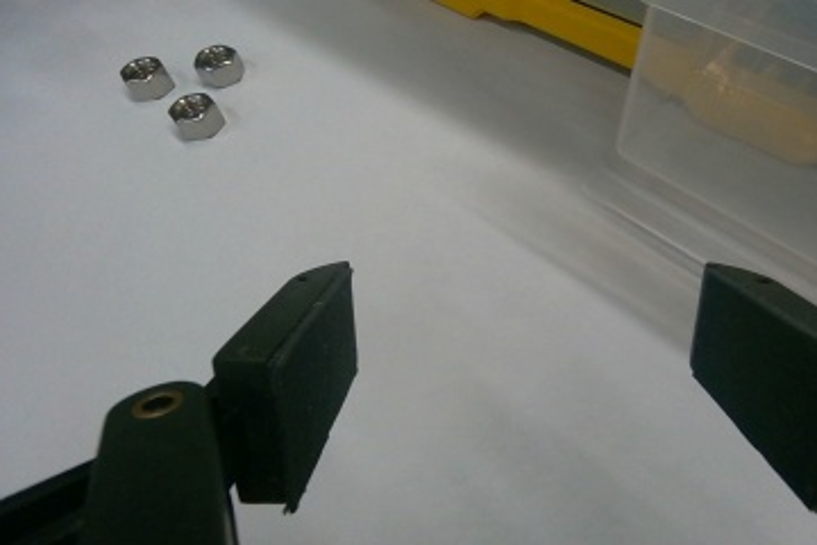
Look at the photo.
### How wide should I open the fingers to get around the shiny silver hexagonal steel nut at pixel (146, 76)?
2.0 cm

